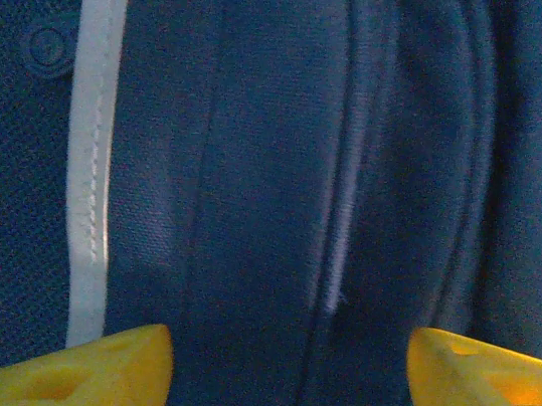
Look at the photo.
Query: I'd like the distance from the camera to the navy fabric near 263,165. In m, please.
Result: 0.091 m.
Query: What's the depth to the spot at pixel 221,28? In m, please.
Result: 0.091 m.
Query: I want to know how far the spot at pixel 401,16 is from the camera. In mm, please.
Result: 93 mm.
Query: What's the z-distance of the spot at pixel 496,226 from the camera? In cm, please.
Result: 10.4 cm.
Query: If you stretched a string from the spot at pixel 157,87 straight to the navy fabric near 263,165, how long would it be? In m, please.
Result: 0.030 m.
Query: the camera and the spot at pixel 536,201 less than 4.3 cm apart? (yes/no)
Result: No.
